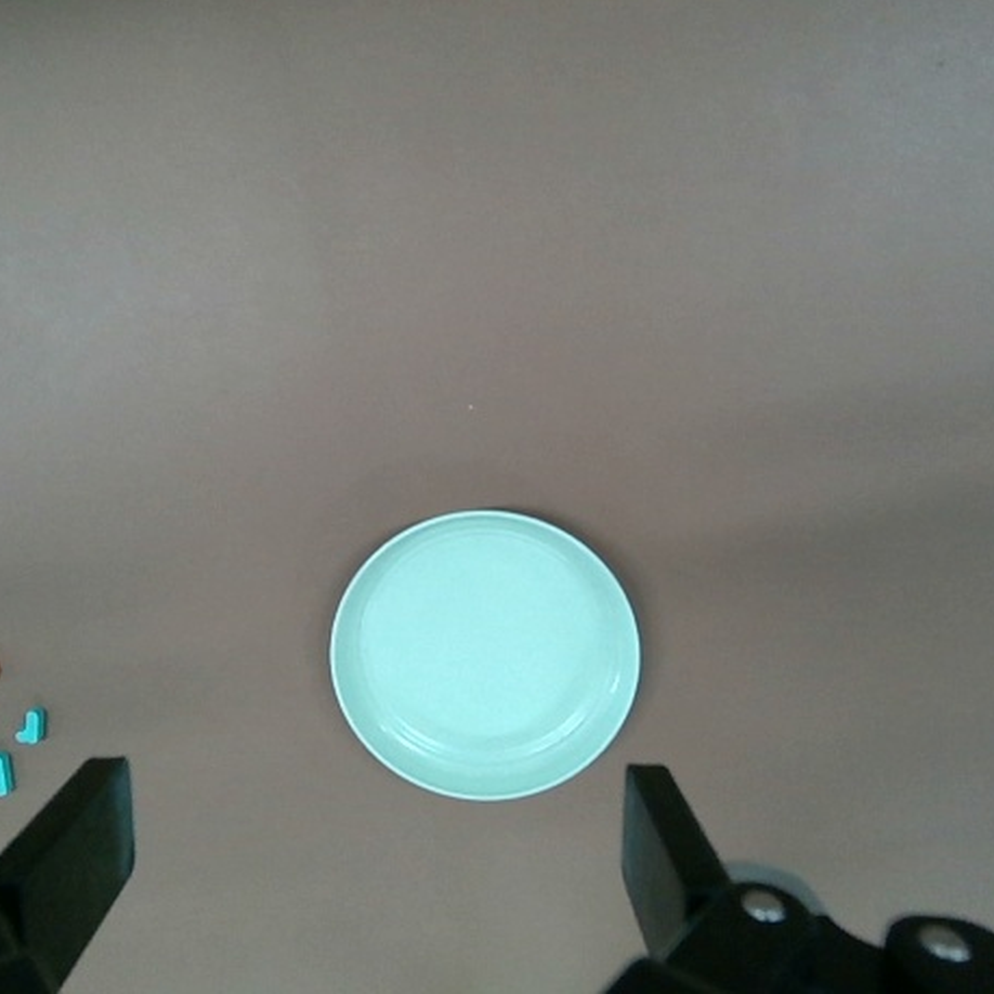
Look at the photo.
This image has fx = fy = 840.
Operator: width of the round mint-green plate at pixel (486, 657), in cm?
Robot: 19.8
